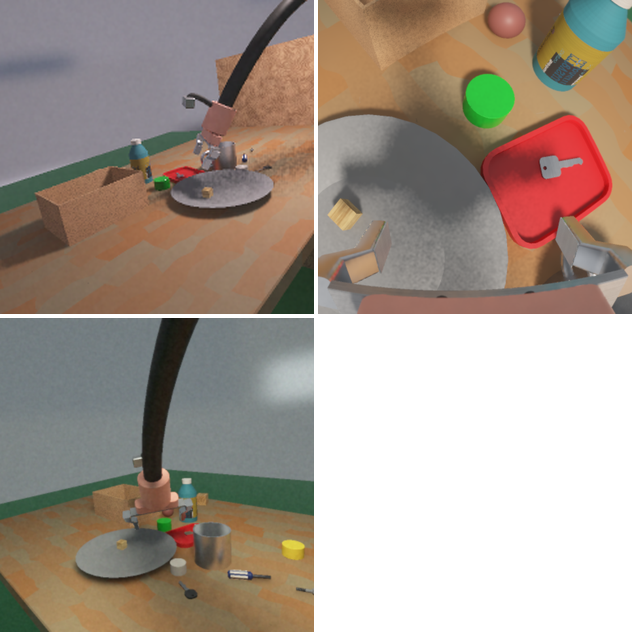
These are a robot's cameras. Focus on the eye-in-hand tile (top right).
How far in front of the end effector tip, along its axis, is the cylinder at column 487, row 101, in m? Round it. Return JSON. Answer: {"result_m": 0.09}
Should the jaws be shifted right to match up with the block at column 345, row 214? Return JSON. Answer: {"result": false}
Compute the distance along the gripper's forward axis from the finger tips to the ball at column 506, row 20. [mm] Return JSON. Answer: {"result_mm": 132}
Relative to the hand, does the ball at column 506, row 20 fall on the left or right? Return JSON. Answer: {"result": "right"}
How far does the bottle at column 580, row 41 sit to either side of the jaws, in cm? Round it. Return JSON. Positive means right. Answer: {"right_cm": 9}
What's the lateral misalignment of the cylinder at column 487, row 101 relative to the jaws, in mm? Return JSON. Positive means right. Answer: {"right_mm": 16}
